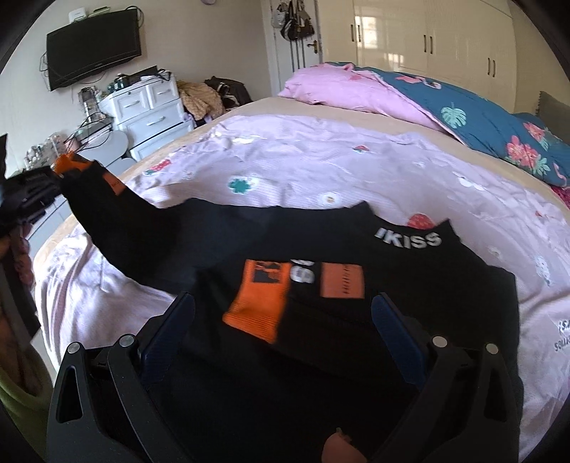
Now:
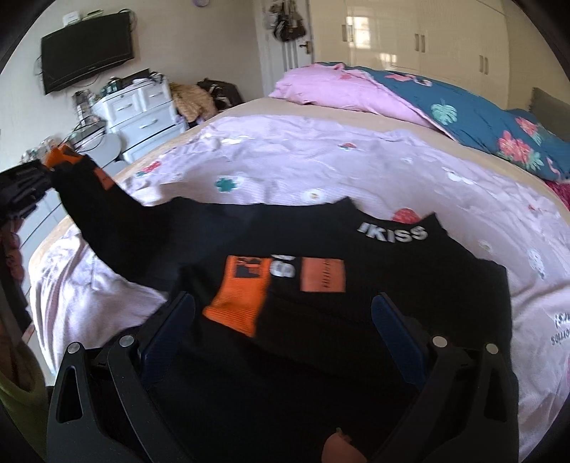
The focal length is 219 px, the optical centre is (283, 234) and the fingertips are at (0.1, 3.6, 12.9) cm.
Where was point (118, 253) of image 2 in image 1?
[126, 254]
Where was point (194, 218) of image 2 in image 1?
[208, 220]
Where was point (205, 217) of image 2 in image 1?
[219, 219]
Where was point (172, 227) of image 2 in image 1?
[185, 229]
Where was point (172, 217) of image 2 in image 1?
[184, 218]
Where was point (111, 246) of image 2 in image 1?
[120, 248]
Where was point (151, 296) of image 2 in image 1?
[164, 299]
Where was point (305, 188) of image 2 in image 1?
[320, 191]
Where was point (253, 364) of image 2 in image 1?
[273, 370]
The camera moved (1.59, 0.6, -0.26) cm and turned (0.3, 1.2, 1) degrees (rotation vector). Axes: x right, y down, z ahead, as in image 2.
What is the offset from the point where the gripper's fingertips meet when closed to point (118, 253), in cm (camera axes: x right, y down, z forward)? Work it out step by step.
In image 1: (126, 254)
Lens distortion: too large to triangulate
Depth: about 21.7 cm
Right of the camera: about -20.8 cm
Down from the camera: about 2.4 cm
Offset = (right, down, depth) - fingertips = (-20.8, 2.4, 21.7) - (0.1, 3.6, 12.9) = (-20.9, -1.2, 8.8) cm
Would closing now pinch that exact spot? no
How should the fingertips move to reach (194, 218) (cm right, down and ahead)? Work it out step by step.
In image 1: (208, 220)
Lens distortion: too large to triangulate
Depth: about 28.5 cm
Right of the camera: about -12.3 cm
Down from the camera: about -2.2 cm
Offset = (right, down, depth) - fingertips = (-12.3, -2.2, 28.5) - (0.1, 3.6, 12.9) = (-12.4, -5.8, 15.6) cm
Would closing now pinch that exact spot? no
